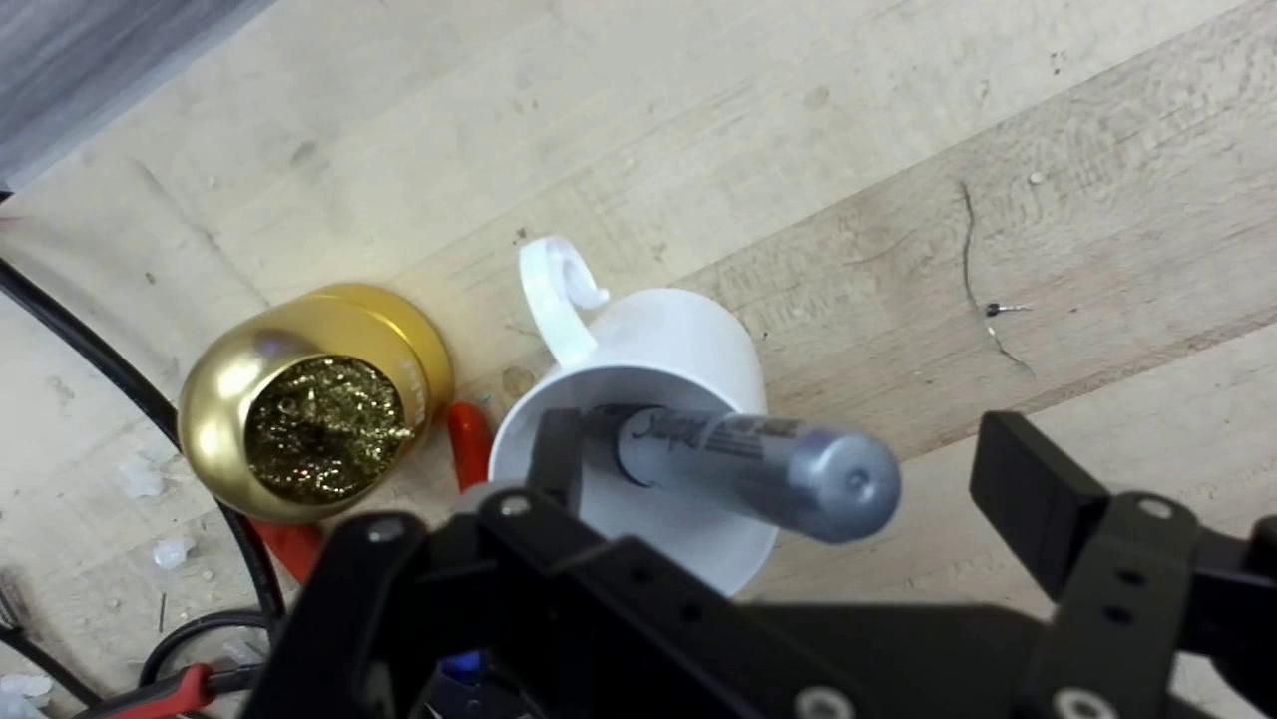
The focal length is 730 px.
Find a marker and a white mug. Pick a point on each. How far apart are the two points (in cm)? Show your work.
Marker: at (738, 460), depth ≈ 14.0 cm
White mug: at (678, 341), depth ≈ 19.6 cm
Gap across the image ≈ 2.6 cm
Depth gap = 19.6 - 14.0 = 5.6 cm
Distance = sqrt(gap across the image^2 + depth gap^2) = sqrt(2.6^2 + 5.6^2) = 6.2 cm
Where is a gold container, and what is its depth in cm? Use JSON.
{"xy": [319, 430], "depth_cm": 21.4}
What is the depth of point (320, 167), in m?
0.24
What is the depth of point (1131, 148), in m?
0.22
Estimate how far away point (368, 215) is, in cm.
24.8
